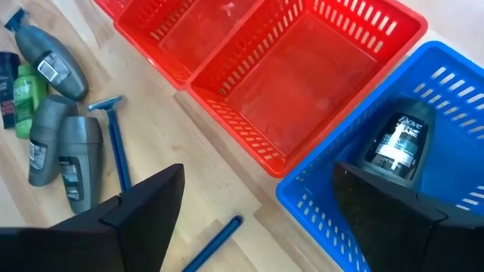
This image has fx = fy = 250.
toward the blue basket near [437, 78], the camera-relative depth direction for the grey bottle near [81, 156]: closer
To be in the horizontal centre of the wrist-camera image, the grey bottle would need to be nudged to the right.
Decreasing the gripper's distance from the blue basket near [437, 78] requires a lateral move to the right.
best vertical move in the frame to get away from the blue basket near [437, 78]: down
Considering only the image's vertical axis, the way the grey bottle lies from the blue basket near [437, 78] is down.
